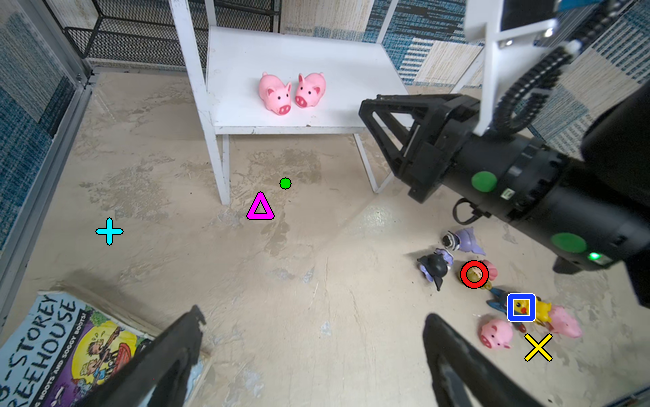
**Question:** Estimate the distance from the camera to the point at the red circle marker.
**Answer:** Looks like 368 mm.

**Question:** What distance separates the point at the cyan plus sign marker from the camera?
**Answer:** Estimated at 331 mm.

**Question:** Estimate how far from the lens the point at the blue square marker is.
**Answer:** Somewhere near 355 mm.

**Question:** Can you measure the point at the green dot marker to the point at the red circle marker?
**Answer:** Approximately 349 mm.

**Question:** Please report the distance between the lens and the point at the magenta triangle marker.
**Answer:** Maybe 395 mm.

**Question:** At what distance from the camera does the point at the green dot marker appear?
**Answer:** That's 426 mm.

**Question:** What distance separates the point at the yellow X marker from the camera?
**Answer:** Somewhere near 364 mm.

